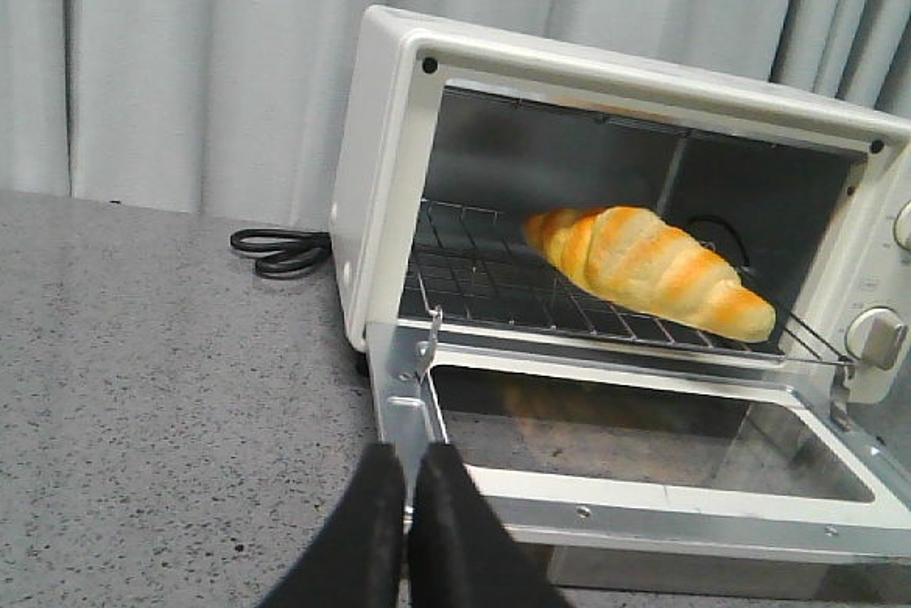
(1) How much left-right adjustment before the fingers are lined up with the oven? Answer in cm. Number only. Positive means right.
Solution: +14.4
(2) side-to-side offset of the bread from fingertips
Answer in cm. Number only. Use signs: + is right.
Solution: +12.1
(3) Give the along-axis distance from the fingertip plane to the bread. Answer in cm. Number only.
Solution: 31.4
